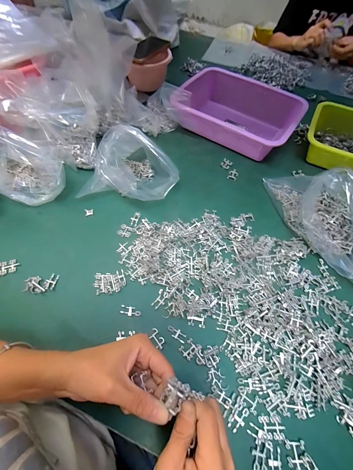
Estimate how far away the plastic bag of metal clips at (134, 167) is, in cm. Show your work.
Opposite edges: (88, 180), (179, 179)
Real size: about 18.8 cm
Size in pixels = sqrt((179 - 88)^2 + (180 - 179)^2) = 91 px
Focal length: about 230 px
Depth = focal length * real size / size in pixels = 230 * 18.8 / 91 = 47.5 cm
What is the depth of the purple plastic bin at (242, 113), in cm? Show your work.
Opposite edges: (180, 87), (291, 134)
Real size: about 31.2 cm
Size in pixels = sqrt((291 - 180)^2 + (134 - 87)^2) = 121 px
Depth = focal length * real size / size in pixels = 230 * 31.2 / 121 = 59.3 cm
